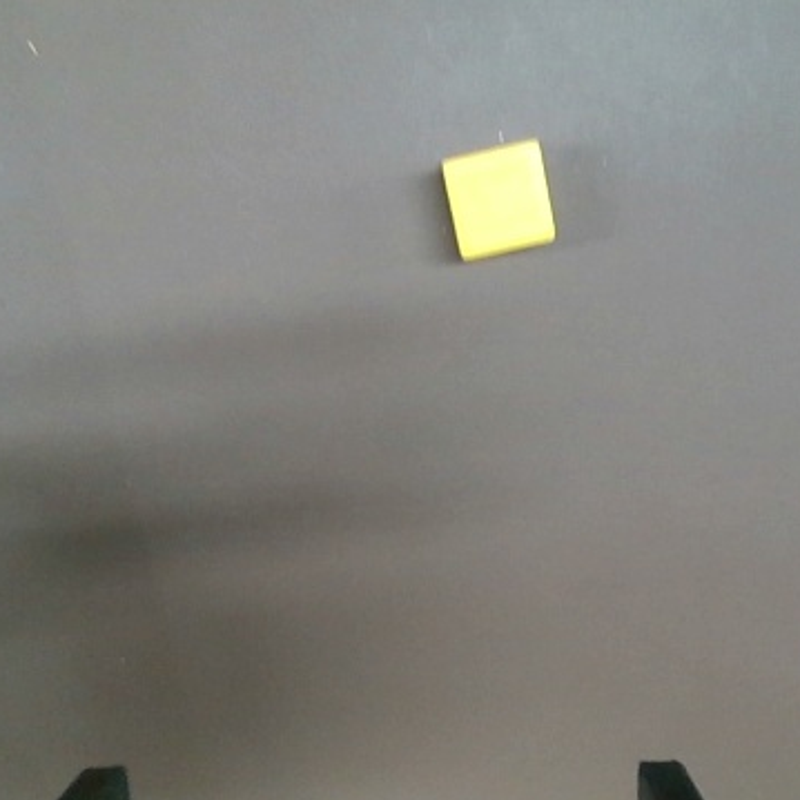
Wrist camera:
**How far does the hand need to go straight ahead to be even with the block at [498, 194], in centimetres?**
30.1 centimetres

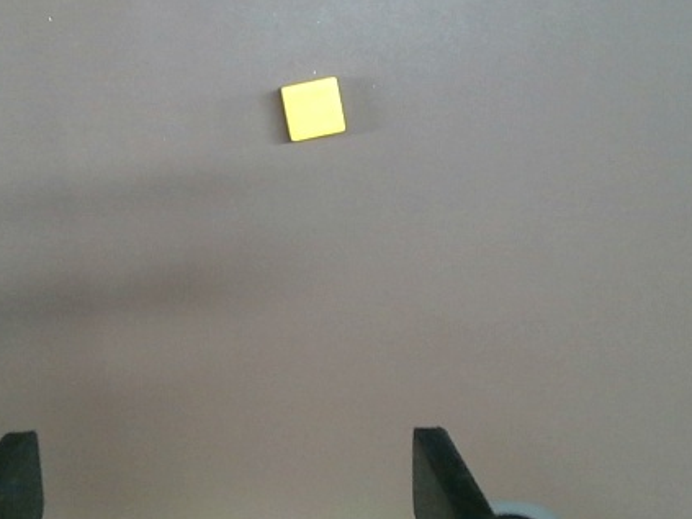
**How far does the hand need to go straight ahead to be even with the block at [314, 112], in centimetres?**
42.9 centimetres

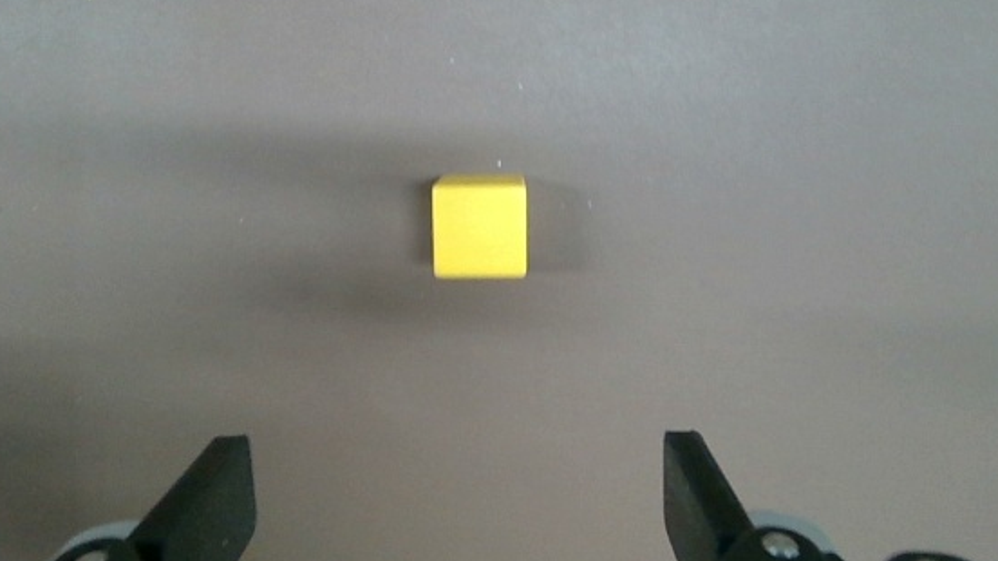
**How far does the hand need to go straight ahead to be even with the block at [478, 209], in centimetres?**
21.3 centimetres

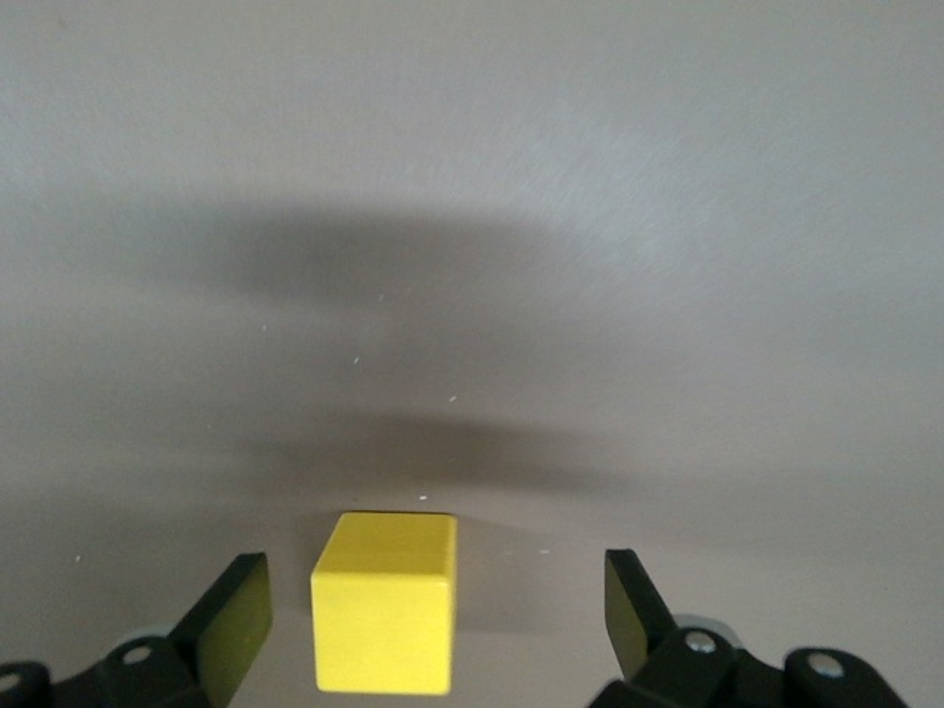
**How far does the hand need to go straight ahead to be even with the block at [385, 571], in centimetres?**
4.4 centimetres

